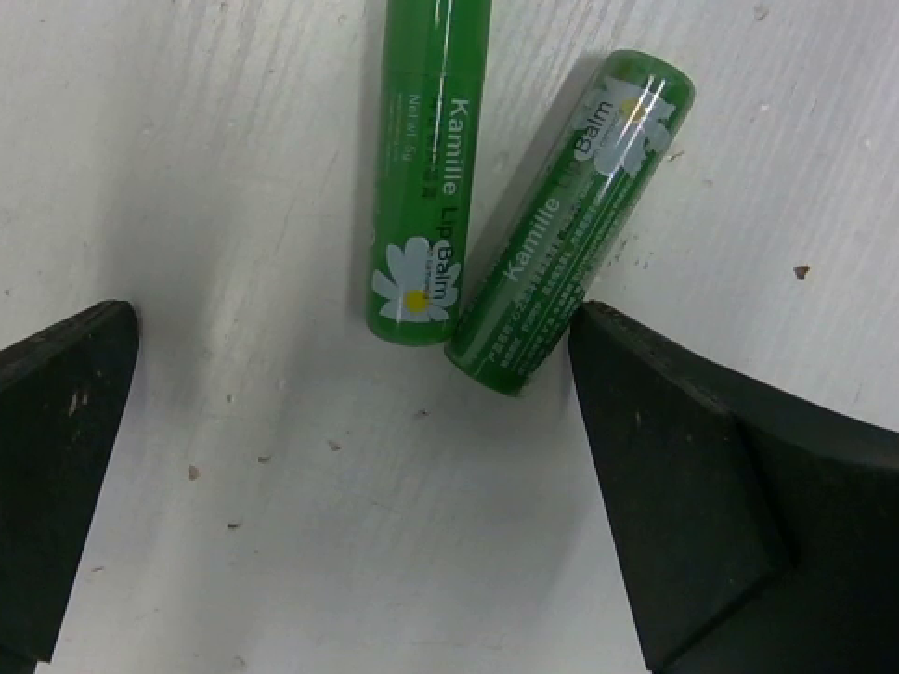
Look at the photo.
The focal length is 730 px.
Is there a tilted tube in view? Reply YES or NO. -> YES
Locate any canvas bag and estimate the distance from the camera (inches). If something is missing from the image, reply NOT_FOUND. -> NOT_FOUND
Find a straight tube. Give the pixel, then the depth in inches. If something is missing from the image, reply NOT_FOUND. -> (428, 155), 5.1 in
